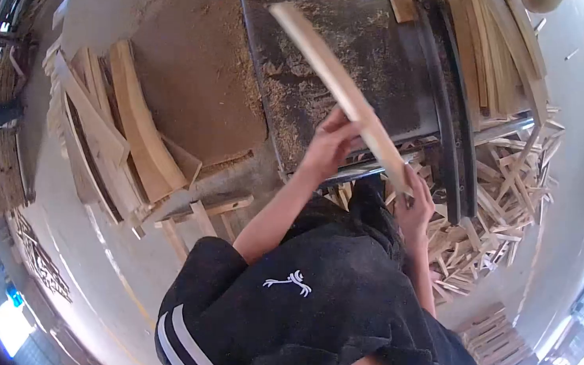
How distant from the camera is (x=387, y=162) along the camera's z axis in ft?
1.42

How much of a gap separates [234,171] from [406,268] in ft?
3.72

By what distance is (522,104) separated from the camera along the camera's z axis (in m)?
0.40

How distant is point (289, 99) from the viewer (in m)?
0.51

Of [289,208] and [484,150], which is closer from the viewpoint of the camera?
[289,208]

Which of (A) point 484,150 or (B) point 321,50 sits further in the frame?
(A) point 484,150

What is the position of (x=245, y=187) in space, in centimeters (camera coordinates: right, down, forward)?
(-29.5, 3.6, 150.7)

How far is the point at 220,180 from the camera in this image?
143.6cm

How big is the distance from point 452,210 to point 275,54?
58.4 centimetres

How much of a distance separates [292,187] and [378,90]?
11.49 inches

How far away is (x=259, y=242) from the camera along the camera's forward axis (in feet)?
1.55

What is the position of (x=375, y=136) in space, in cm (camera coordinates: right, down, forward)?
(15.4, -8.5, 42.7)

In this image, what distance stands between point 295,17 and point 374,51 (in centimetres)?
19.5

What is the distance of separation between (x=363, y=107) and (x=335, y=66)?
0.10 metres

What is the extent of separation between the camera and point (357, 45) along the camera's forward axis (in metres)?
0.46

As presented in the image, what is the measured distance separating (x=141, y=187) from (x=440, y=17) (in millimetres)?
833

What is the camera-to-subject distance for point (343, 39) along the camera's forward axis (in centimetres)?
46.1

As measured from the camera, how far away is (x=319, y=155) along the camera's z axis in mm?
443

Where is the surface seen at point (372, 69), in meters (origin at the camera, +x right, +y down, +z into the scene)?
(0.177, -0.253, 0.480)

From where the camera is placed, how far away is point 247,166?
1.42 metres
